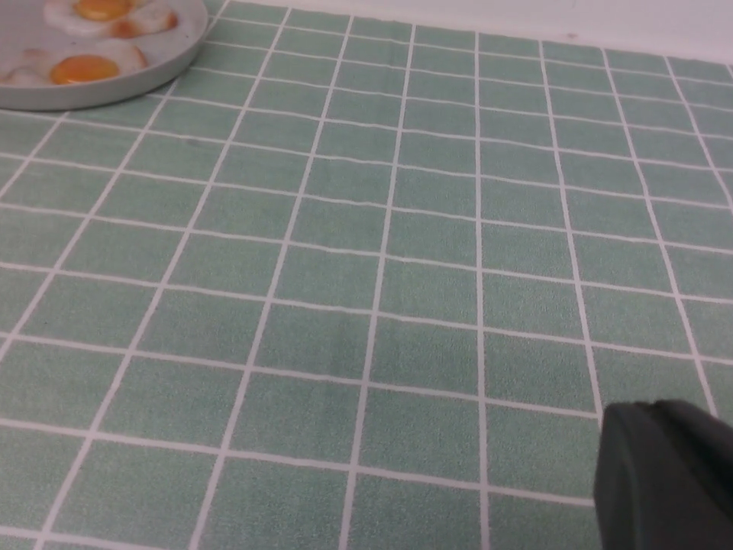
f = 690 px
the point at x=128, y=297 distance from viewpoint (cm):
30.9
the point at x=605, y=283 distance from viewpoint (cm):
34.1
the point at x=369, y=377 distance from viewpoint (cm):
28.6
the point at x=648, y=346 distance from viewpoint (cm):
31.2
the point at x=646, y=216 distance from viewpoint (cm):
38.4
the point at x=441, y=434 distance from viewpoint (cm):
26.9
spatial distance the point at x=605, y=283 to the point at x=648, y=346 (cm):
4.1
